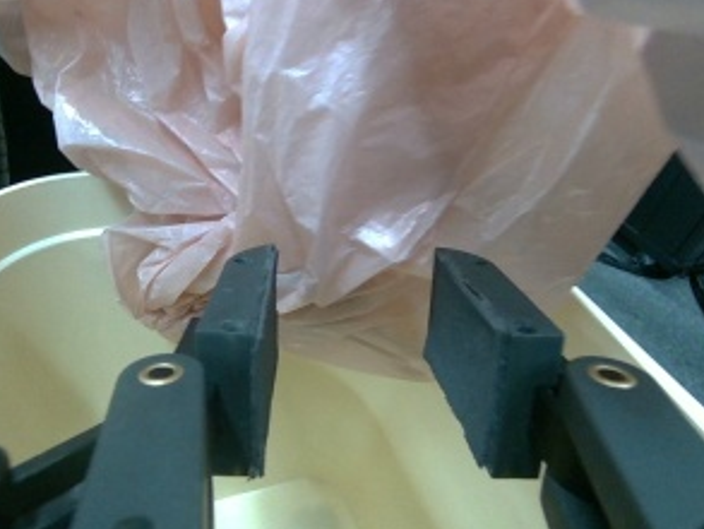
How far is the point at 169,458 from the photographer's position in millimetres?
51

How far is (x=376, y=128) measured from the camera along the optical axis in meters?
0.10

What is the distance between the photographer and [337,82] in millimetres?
101

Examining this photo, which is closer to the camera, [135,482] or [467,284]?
[135,482]

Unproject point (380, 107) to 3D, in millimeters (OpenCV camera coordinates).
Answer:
(5, -31, 103)

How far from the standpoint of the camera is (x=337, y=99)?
10.2 centimetres

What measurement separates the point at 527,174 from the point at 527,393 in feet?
0.17

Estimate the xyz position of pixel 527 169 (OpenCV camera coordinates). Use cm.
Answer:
(3.5, -1.9, 10.8)

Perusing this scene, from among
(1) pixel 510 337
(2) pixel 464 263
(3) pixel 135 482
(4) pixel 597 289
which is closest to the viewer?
(3) pixel 135 482

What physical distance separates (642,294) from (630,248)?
6.56 inches

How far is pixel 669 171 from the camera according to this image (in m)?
1.61

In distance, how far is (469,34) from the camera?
0.329ft

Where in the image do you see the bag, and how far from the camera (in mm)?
[342,135], 103 mm

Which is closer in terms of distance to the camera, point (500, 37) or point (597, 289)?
point (500, 37)

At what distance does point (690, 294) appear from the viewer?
1766 millimetres

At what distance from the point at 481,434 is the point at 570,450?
1.4cm

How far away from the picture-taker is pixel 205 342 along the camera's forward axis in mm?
70
